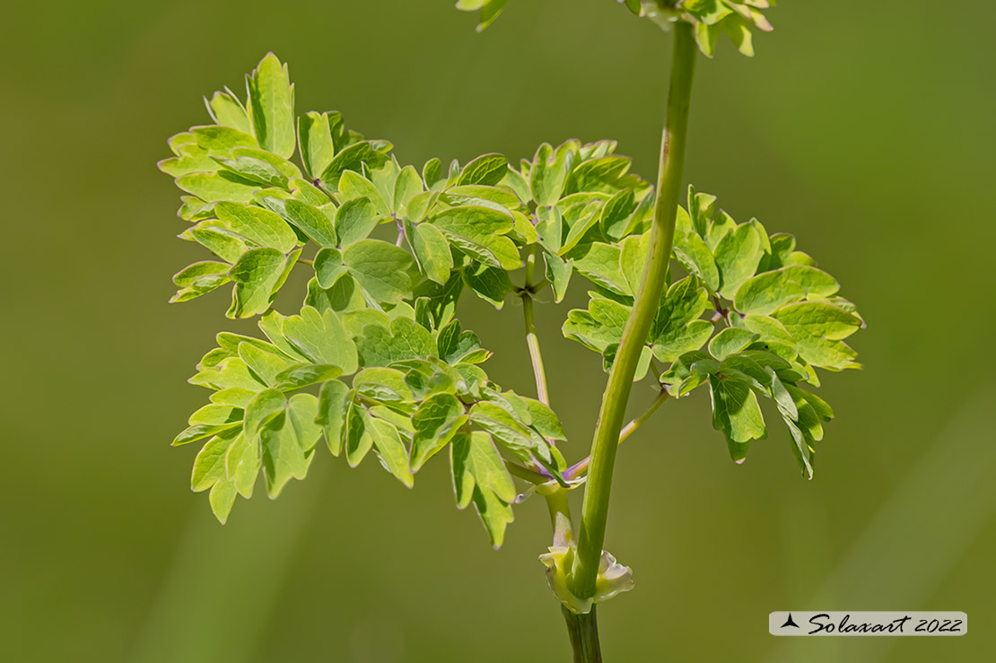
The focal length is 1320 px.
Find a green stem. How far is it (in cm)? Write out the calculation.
Position in the image: (640, 315)
Edge pixels: (580, 593), (689, 26)
Span in the image = √((689 − 580)² + (593 − 26)²) = 577 px
Real span ≈ 10.5 cm
Depth = focal length × real span / span in the image = 1320 × 10.5 / 577 = 24.0 cm
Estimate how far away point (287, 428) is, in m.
0.26
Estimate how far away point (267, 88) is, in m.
0.30
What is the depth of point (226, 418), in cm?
27.1
